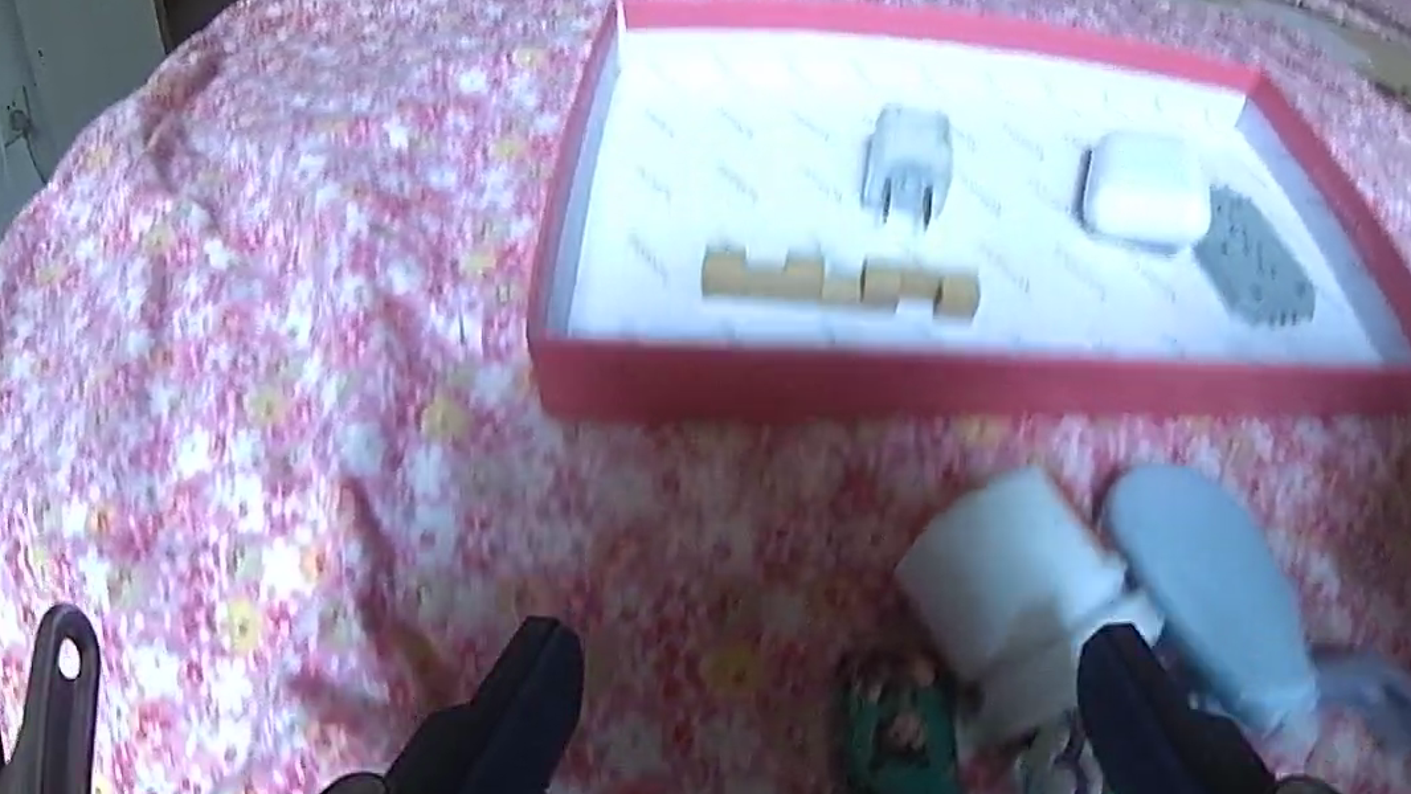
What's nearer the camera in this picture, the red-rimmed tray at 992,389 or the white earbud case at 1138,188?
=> the red-rimmed tray
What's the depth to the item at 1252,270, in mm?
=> 251 millimetres
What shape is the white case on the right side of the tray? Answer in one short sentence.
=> It is a rounded square with soft corners.
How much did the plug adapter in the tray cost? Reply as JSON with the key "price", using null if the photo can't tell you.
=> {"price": null}
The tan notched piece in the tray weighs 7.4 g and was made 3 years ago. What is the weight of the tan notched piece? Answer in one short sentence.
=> The tan notched piece weighs 7.4 g.
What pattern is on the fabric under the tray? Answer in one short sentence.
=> The fabric has a floral pattern.
